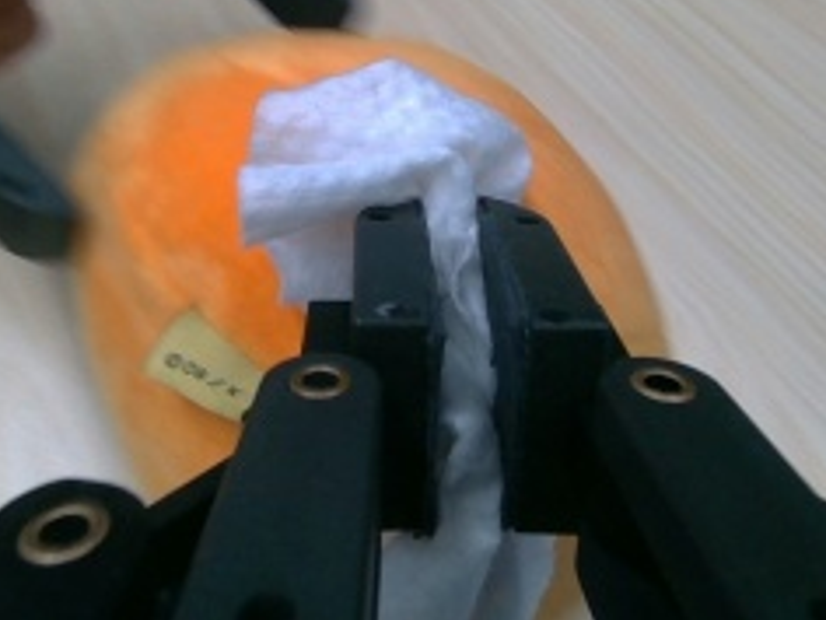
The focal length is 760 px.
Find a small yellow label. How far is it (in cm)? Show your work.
Pixel: (204, 366)
Edge pixels: (186, 399), (226, 337)
Size in pixels = √((226 - 186)² + (399 - 337)²) = 74 px
Real size ≈ 1.1 cm
Depth = focal length · real size / size in pixels = 760 · 1.1 / 74 = 11.3 cm
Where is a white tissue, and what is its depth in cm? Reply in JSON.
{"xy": [383, 169], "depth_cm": 10.2}
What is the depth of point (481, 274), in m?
0.09
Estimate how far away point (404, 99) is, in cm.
11.9
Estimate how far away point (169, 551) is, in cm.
6.1
